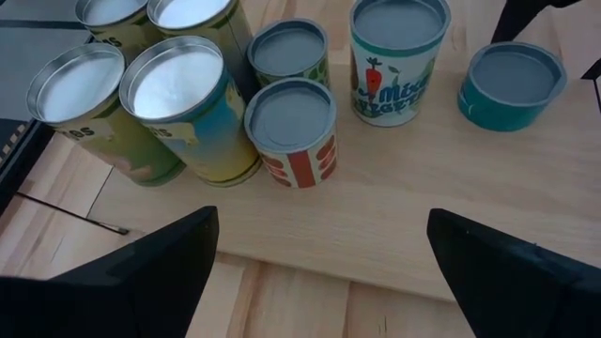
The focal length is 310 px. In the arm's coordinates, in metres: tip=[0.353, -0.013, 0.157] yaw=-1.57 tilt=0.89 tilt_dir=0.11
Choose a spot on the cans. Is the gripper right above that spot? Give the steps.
Cans: at (291, 131)
Spot straight below the gripper: (343, 295)
Error right in the picture ~ -0.027 m
Error up in the picture ~ 0.091 m
Picture right, in the arm's axes = (cos(yaw), sin(yaw)) = (cos(-1.57), sin(-1.57)) = (0.001, -1.000)
Picture up, in the arm's axes = (-sin(yaw), cos(yaw)) = (1.000, 0.001)
Move = error right * picture right + error up * picture up = -0.027 * (0.001, -1.000) + 0.091 * (1.000, 0.001) = (0.091, 0.027) m
Goal = tip + move = (0.353, -0.013) + (0.091, 0.027) = (0.444, 0.014) m
Distance to move = sqrt(0.091**2 + 0.027**2) = 0.095 m
Lined up (within 0.02 m)? 0.095 >= 0.02, so no
